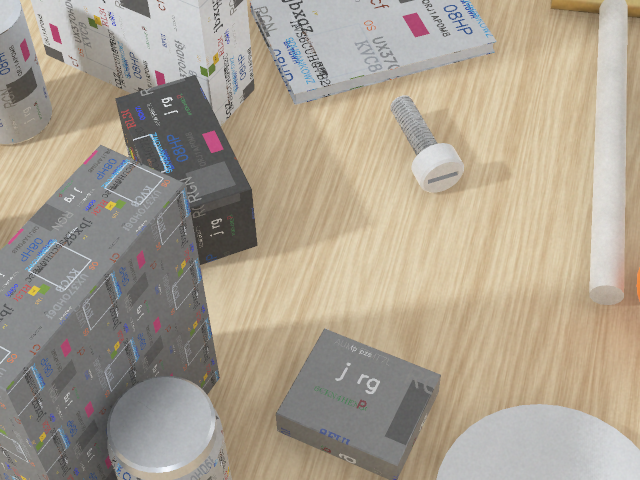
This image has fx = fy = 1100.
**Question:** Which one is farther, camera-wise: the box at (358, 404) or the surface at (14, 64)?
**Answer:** The surface at (14, 64)

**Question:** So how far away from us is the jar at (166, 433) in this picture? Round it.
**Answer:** Approximately 61 cm

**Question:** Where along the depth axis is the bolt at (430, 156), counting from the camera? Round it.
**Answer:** Approximately 85 cm

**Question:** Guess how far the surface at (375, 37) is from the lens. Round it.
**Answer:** Approximately 97 cm

